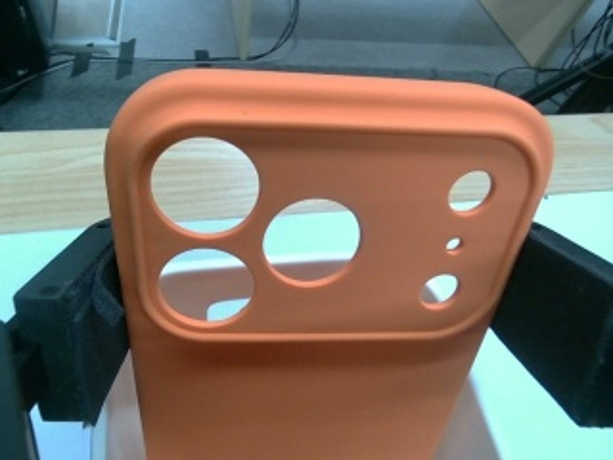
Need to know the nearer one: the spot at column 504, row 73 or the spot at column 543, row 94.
The spot at column 543, row 94

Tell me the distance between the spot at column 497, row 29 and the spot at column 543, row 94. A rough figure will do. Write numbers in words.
Sixty-eight centimetres

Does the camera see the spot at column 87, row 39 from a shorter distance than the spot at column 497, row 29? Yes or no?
Yes

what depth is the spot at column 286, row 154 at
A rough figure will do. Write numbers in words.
Seven centimetres

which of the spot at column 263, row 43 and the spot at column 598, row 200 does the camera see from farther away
The spot at column 263, row 43

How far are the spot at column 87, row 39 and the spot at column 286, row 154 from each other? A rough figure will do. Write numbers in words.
One hundred fifty-nine centimetres

